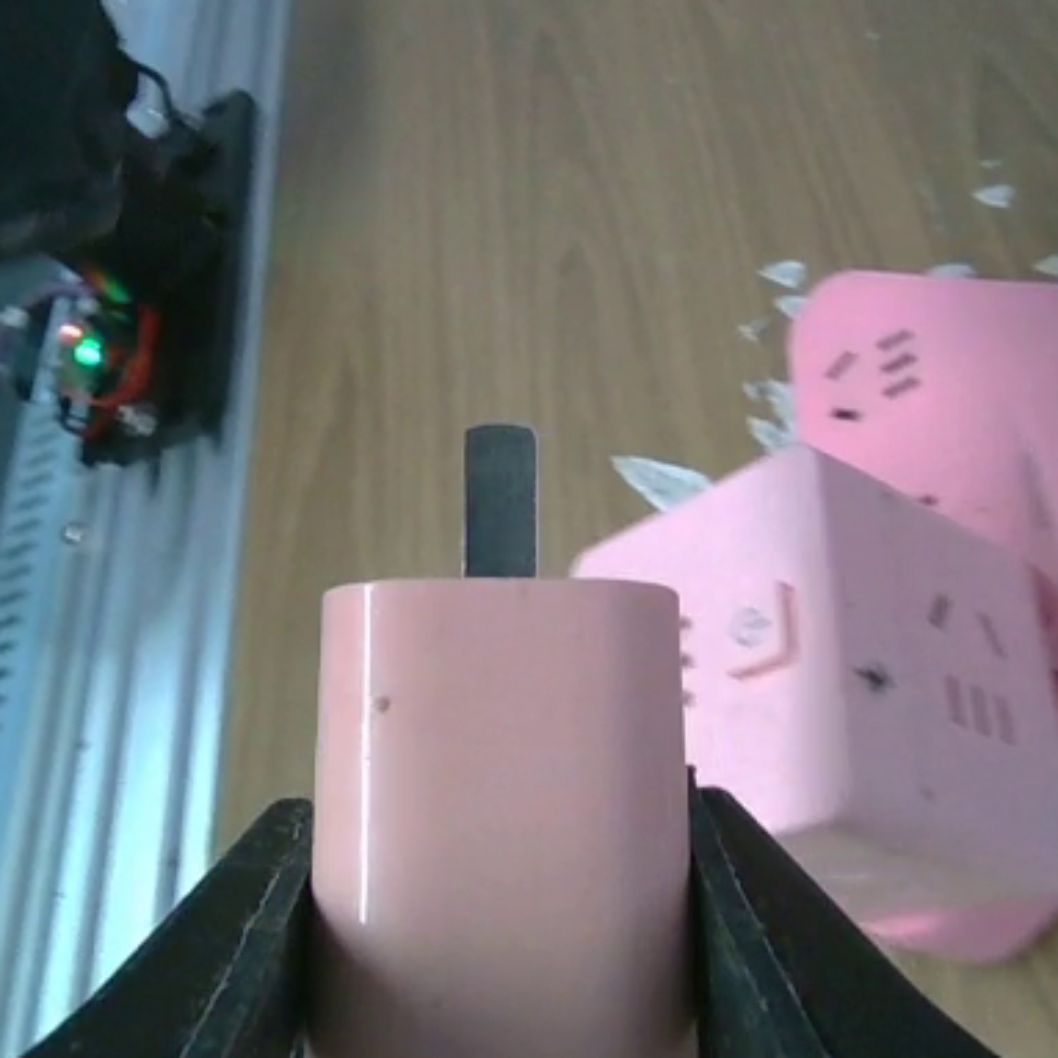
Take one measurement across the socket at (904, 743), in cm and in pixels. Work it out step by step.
Real span ≈ 7.6 cm
Endpoints: (741, 474), (999, 899)
Span in pixels = √((999 − 741)² + (899 − 474)²) = 497 px
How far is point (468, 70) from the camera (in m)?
0.440
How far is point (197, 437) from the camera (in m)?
0.412
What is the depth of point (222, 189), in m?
0.470
